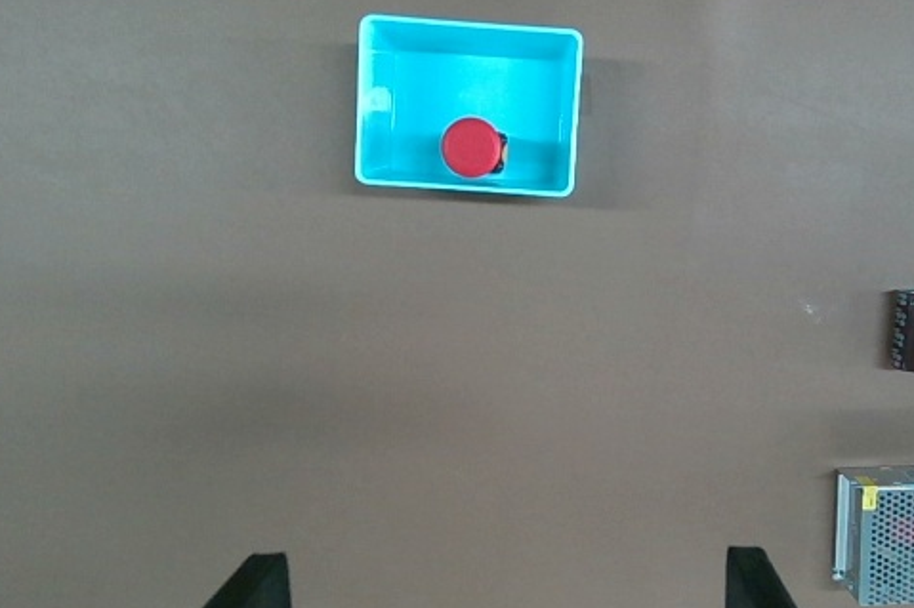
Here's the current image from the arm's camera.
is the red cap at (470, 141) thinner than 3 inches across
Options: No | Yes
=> Yes
